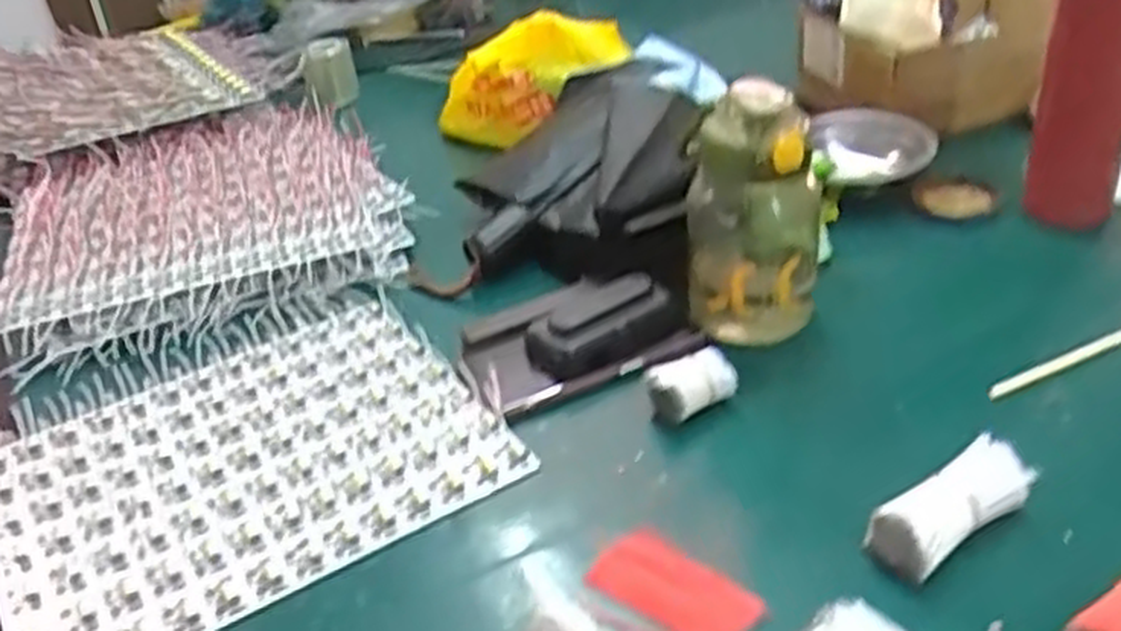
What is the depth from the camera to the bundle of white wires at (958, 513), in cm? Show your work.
Opposite edges: (879, 562), (1018, 453)
Actual size parallel to the image plane ≈ 9.2 cm
Size in the image = √((1018 − 879)² + (562 − 453)²) = 177 px
Focal length ≈ 970 px
Depth = focal length × actual size ÷ size in the image = 970 × 9.2 ÷ 177 = 50.4 cm
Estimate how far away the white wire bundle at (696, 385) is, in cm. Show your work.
Opposite edges: (650, 401), (735, 370)
Actual size parallel to the image plane ≈ 5.8 cm
Size in the image = √((735 − 650)² + (401 − 370)²) = 90 px
Depth = focal length × actual size ÷ size in the image = 970 × 5.8 ÷ 90 = 62.5 cm
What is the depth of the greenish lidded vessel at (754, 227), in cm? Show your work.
Opposite edges: (754, 76), (754, 345)
Actual size parallel to the image plane ≈ 18.2 cm
Size in the image = 345 − 76 = 269 px
Depth = focal length × actual size ÷ size in the image = 970 × 18.2 ÷ 269 = 65.6 cm
